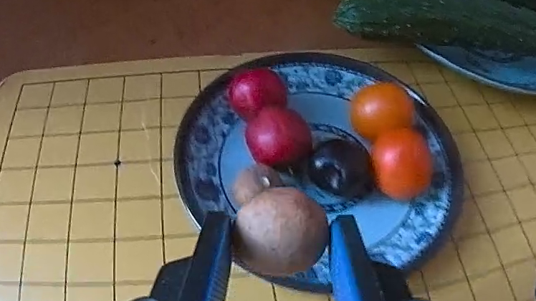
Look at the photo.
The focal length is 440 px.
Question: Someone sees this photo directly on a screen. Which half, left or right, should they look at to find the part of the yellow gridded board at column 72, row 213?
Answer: left

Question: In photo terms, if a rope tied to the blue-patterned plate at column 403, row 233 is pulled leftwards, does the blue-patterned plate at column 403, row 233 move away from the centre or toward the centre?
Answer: toward the centre

